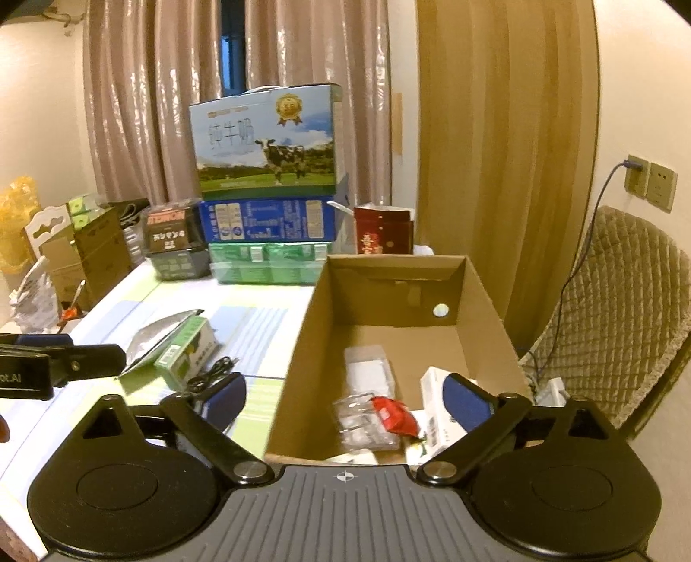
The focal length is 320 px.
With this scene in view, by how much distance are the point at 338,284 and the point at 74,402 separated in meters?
0.49

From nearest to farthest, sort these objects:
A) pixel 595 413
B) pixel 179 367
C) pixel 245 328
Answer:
1. pixel 595 413
2. pixel 179 367
3. pixel 245 328

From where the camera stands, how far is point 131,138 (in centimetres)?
140.0

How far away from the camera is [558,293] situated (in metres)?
0.84

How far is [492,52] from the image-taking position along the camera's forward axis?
0.52m

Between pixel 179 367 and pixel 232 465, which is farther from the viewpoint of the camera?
pixel 179 367

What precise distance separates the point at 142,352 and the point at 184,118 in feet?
4.82

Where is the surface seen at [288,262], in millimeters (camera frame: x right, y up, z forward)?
(-109, 72, 628)

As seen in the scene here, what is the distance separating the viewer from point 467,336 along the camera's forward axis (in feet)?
1.47

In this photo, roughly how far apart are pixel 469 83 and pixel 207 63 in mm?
1338

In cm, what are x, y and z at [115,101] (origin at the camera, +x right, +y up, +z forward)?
(-133.5, 115.6, 127.0)

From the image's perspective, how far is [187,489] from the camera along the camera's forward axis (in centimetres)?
4.7

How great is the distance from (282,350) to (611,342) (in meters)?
0.68

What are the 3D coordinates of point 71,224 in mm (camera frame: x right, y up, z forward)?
(-1395, 383, 1185)

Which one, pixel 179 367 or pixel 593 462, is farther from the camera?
pixel 179 367

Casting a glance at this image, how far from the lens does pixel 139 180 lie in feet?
5.02

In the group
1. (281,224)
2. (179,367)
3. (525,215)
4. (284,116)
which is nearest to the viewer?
(179,367)

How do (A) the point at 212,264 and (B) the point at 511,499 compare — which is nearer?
(B) the point at 511,499

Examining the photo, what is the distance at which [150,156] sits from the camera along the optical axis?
4.603ft

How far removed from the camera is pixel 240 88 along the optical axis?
129.2 cm

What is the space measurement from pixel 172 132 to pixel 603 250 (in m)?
1.87

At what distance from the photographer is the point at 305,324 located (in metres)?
0.35

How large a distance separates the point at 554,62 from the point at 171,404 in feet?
3.03
